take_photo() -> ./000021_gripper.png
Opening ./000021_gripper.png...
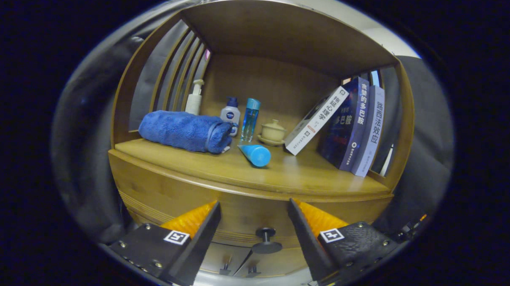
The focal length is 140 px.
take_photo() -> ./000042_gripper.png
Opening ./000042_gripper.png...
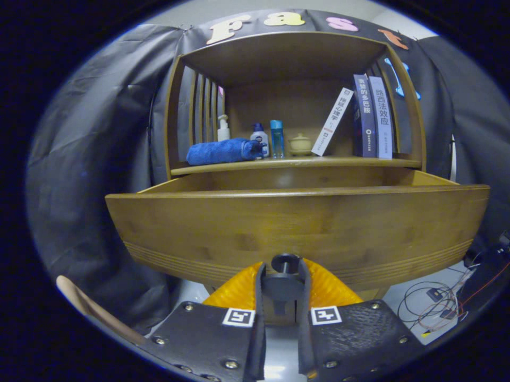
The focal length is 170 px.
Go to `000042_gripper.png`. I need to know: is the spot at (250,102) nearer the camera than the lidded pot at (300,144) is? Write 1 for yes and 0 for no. 0
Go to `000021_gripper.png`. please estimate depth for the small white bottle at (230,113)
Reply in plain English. Around 15.9 inches.
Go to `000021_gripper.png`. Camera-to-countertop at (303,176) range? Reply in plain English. 7.8 inches or so.
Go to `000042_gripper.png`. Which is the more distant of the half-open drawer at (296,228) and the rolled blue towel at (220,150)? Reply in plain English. The farther one is the rolled blue towel.
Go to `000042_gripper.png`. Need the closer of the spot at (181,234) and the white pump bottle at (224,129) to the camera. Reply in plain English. The spot at (181,234) is closer to the camera.
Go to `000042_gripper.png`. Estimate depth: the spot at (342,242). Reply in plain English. Estimated at 4.9 inches.
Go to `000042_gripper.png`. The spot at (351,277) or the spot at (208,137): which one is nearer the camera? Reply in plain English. The spot at (351,277) is nearer.
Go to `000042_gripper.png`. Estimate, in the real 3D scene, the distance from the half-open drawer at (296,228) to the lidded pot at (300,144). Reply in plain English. 16.8 inches or so.
